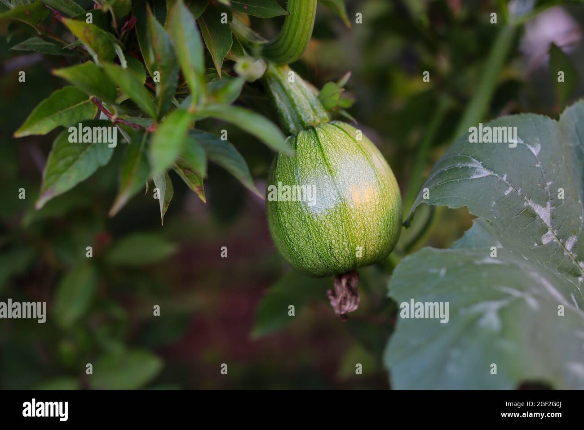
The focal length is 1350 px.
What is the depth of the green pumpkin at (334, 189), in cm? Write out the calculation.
Edges: (334, 120), (334, 275)
Real span ≈ 8.6 cm
Span in pixels = 275 - 120 = 155 px
Distance from the camera = focal length * real span / span in pixels = 1350 * 8.6 / 155 = 74.9 cm
